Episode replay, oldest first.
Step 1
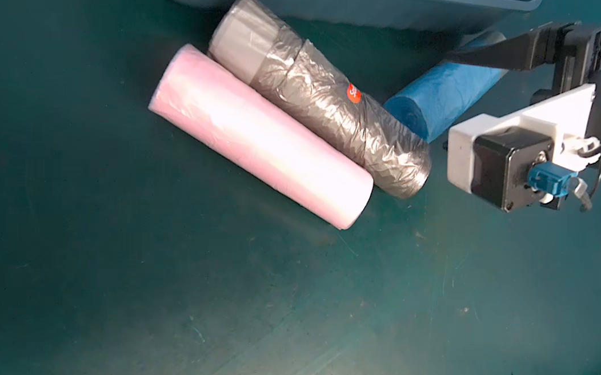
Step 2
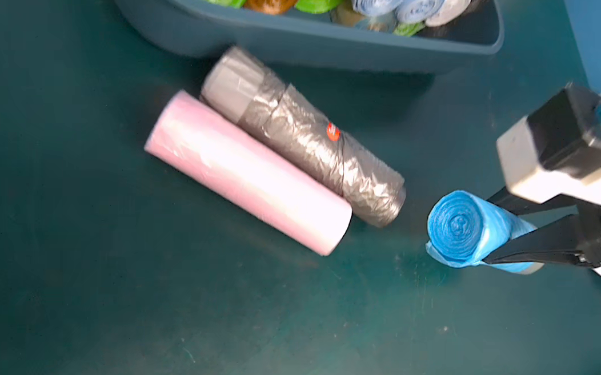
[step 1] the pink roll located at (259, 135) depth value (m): 0.221
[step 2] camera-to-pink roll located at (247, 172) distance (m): 0.243
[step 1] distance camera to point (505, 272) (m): 0.329
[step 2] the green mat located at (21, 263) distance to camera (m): 0.221
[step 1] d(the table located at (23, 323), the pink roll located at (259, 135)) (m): 0.132
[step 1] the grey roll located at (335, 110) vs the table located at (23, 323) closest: table
